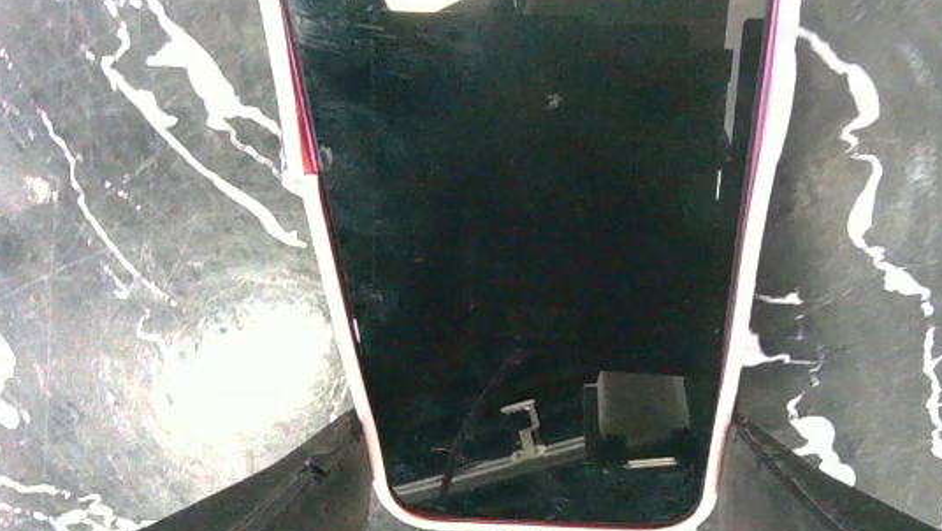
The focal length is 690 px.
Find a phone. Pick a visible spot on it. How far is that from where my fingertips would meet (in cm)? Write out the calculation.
Where the fingertips would meet: at (549, 429), depth ~ 14.9 cm
Phone: at (533, 118), depth ~ 11.2 cm
Forward = object depth - fingertip depth = 11.2 - 14.9 = -3.7 cm
Right of the fingertips ~ -0.2 cm
Down from the fingertips ~ -5.5 cm
Straight-line distance = sqrt(forward**2 + right**2 + down**2) = sqrt((-3.7)**2 + (-0.2)**2 + (-5.5)**2) = 6.6 cm
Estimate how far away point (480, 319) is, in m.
0.13
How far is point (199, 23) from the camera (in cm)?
11.2
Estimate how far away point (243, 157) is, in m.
0.12
